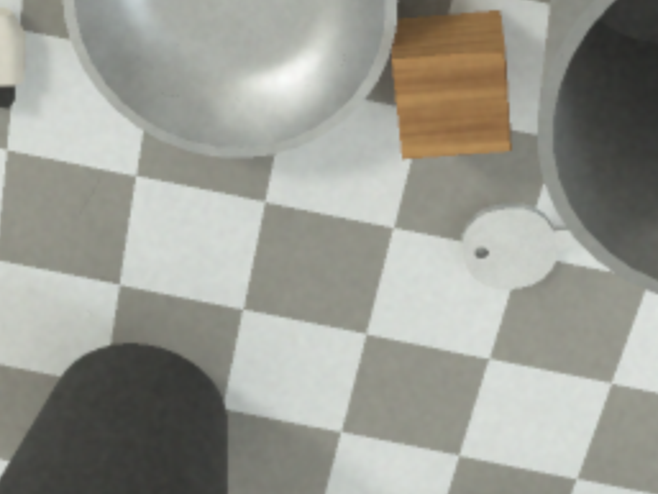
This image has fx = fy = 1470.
Please determine how far apart the surface at (257, 282) and the key near (513, 244) are. Answer in cm. -> 7.7 centimeters
Is distance camera to the cube near (451, 85) smaller than 76 centimeters? -> Yes
Is the key near (513, 244) nearer than 63 centimeters to the camera or not? -> Yes
